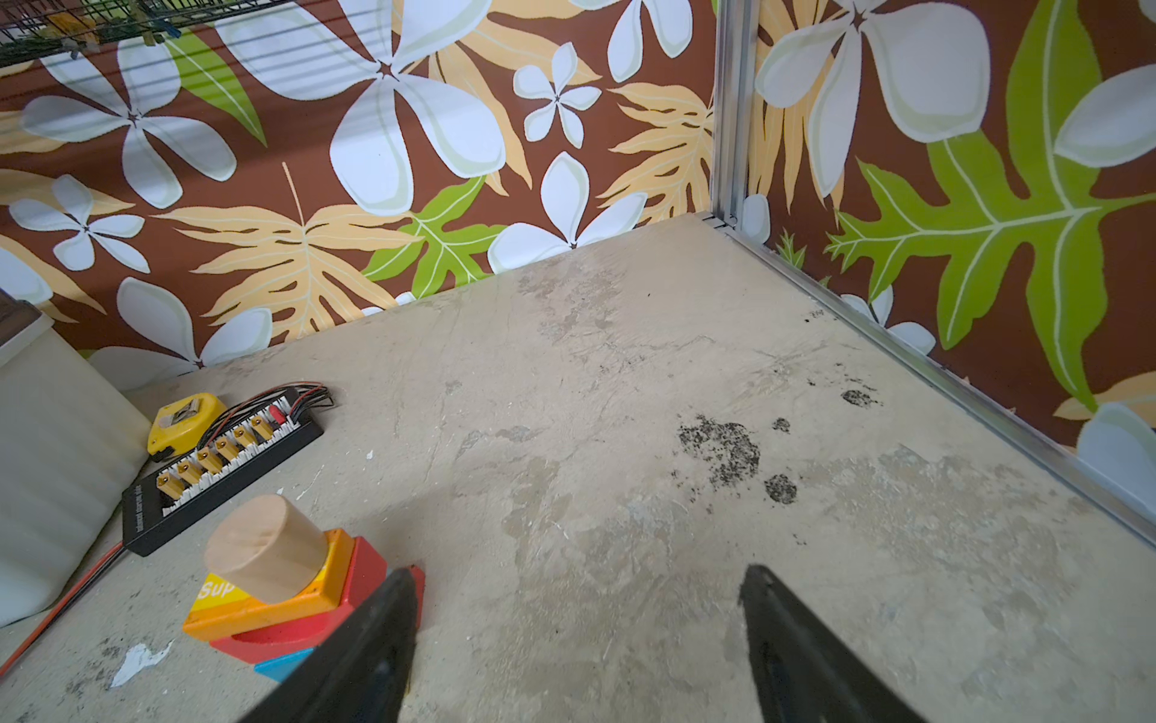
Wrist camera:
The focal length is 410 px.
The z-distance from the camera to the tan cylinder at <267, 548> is fifteen centimetres.
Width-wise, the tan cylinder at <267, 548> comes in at four centimetres.
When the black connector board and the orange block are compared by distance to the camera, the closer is the orange block.
